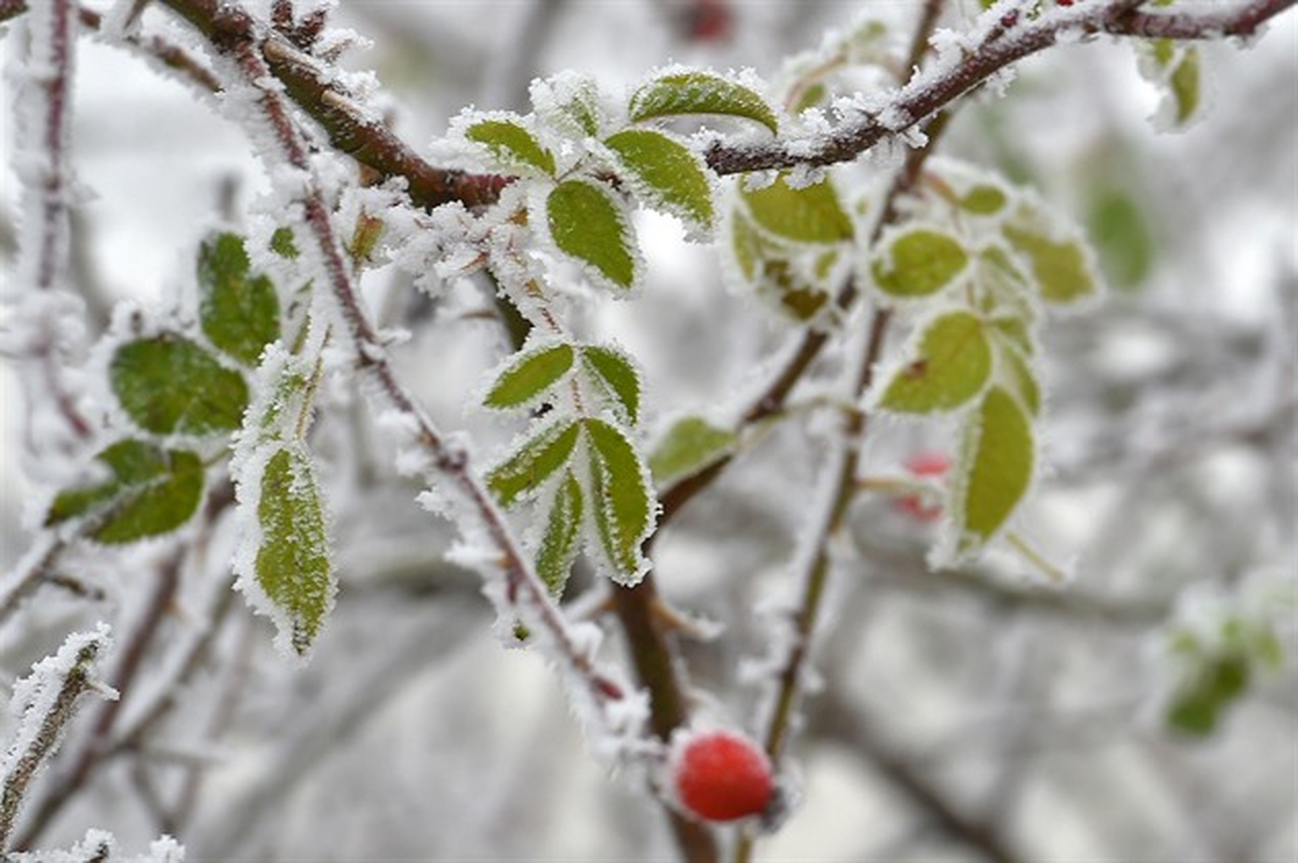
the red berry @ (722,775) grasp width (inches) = 0.5
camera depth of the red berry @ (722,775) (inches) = 12.5
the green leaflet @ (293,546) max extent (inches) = 0.9
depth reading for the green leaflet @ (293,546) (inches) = 10.7
